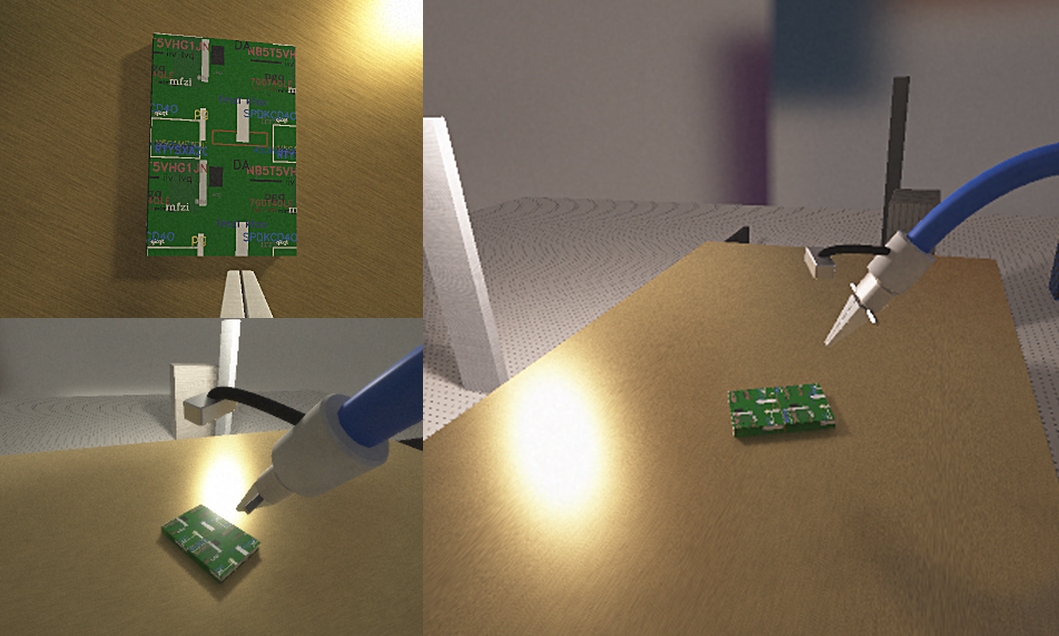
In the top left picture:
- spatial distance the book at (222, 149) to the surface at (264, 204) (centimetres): 5.8
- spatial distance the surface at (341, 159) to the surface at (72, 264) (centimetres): 25.3
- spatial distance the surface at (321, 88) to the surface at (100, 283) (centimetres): 26.1
